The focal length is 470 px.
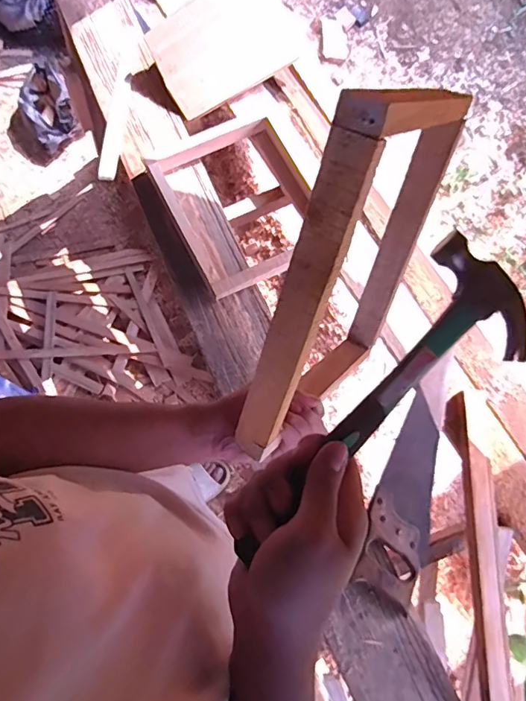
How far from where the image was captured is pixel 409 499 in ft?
2.699

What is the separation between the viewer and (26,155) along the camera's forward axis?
172.4cm

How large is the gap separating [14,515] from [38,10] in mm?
2100

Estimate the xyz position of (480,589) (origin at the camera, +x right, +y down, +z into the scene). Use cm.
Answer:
(36.2, 40.0, 79.1)

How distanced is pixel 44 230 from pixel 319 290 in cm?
152.8

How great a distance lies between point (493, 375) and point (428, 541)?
1.089 ft

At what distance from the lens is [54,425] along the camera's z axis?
445mm

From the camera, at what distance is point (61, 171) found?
5.659 ft

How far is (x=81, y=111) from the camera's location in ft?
4.738

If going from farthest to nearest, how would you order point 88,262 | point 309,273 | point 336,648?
point 88,262 → point 336,648 → point 309,273

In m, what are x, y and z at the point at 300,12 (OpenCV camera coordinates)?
(0.178, -1.651, 2.417)

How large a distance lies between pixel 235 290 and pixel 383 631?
63.8 centimetres

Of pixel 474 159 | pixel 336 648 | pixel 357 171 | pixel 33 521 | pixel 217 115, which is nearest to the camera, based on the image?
pixel 33 521

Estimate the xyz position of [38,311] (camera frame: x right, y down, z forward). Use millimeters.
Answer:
(-744, -126, 1532)

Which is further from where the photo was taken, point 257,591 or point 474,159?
point 474,159

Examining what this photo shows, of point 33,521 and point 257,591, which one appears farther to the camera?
point 257,591

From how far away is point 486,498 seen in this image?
0.821 metres

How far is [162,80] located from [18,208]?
0.889 m

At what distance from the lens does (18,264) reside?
1.592m

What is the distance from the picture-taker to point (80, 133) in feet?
5.633

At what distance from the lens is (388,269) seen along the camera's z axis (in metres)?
0.625

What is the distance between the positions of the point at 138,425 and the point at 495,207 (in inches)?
91.71

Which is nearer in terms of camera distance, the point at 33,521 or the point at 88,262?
the point at 33,521
